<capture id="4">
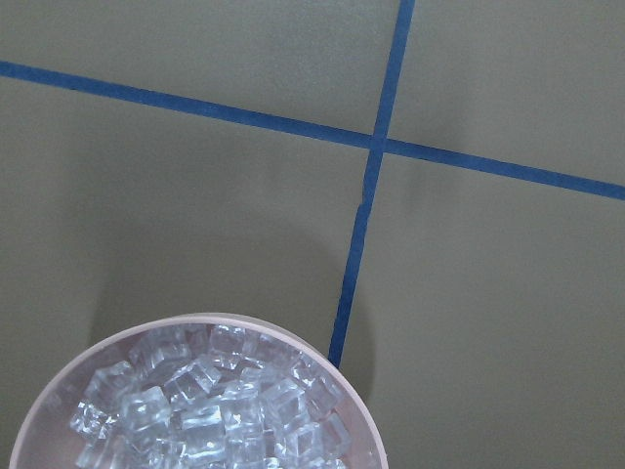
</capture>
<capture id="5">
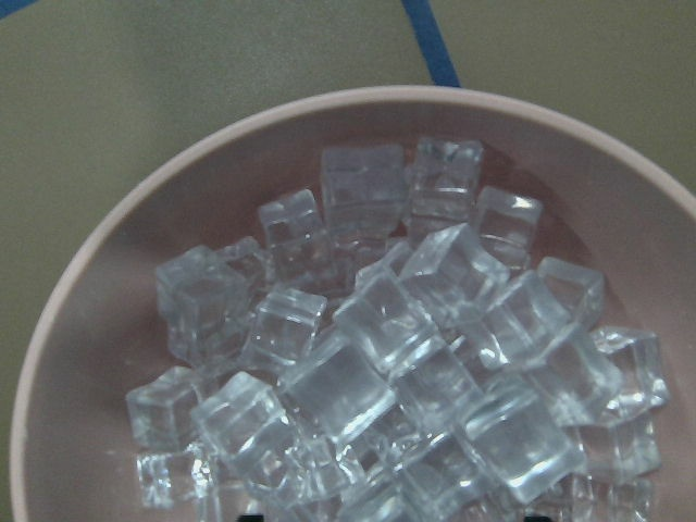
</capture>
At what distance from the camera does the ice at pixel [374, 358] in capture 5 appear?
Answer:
Estimated at 15.3 centimetres.
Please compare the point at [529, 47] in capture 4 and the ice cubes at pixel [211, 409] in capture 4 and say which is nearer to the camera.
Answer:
That would be the ice cubes at pixel [211, 409] in capture 4.
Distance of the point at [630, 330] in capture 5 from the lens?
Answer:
The camera is 16.6 centimetres from the point at [630, 330] in capture 5.
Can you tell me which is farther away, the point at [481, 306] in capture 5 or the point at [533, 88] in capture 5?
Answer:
The point at [533, 88] in capture 5 is the more distant one.
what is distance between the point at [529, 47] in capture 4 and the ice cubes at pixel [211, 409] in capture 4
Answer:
Around 32.5 centimetres, point to point.
